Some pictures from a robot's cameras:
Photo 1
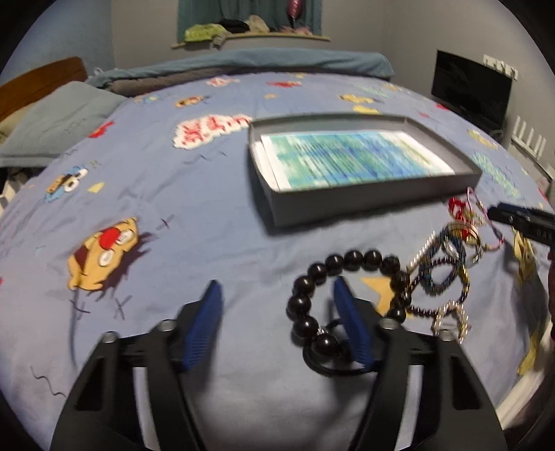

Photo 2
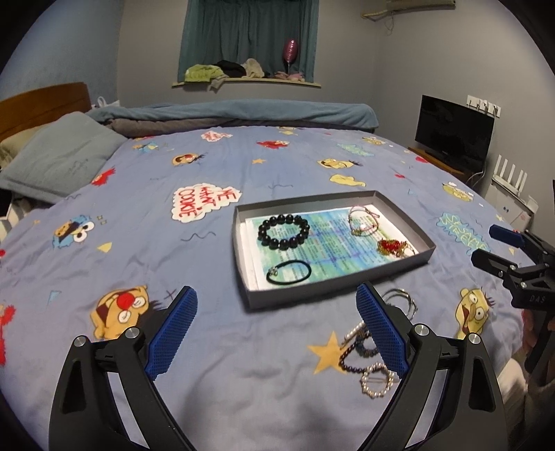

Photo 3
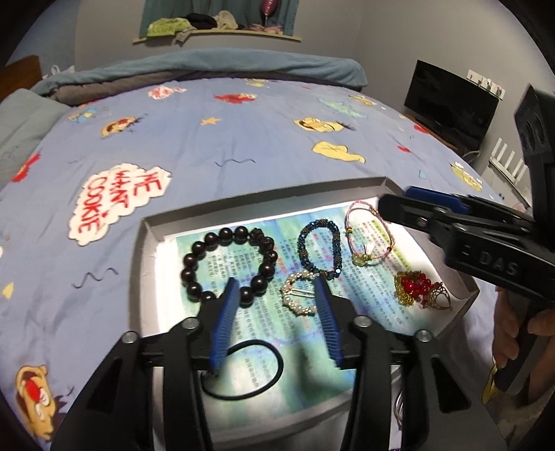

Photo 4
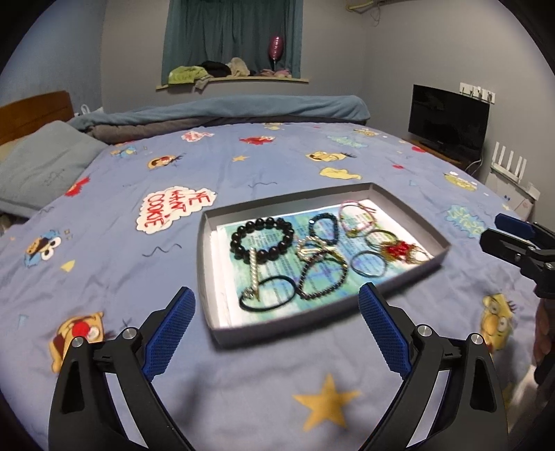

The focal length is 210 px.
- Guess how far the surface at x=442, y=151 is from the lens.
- 116 centimetres from the camera.
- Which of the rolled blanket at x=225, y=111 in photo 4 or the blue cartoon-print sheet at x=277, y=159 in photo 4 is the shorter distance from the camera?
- The blue cartoon-print sheet is the nearer one.
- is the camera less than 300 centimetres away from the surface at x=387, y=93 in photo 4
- Yes.
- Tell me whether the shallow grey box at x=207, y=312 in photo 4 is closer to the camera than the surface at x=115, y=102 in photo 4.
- Yes.
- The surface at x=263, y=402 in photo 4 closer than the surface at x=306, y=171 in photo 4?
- Yes.
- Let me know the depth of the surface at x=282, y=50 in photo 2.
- Estimated at 208 centimetres.
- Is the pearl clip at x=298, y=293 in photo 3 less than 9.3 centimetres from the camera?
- No.
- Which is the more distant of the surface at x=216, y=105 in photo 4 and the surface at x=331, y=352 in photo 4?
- That's the surface at x=216, y=105 in photo 4.
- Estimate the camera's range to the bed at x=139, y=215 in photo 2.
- The bed at x=139, y=215 in photo 2 sits about 37 centimetres away.
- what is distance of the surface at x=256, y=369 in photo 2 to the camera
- Roughly 18 centimetres from the viewpoint.
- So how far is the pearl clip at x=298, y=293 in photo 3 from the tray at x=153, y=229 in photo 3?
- It comes to 15 centimetres.
